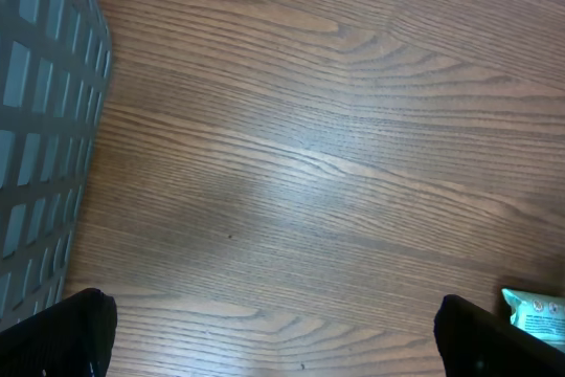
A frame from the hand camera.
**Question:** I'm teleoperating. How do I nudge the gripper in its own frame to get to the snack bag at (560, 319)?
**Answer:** Move the gripper 30.4 cm right, 20.8 cm down and 18.9 cm forward.

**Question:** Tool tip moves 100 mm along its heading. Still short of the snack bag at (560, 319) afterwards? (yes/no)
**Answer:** yes

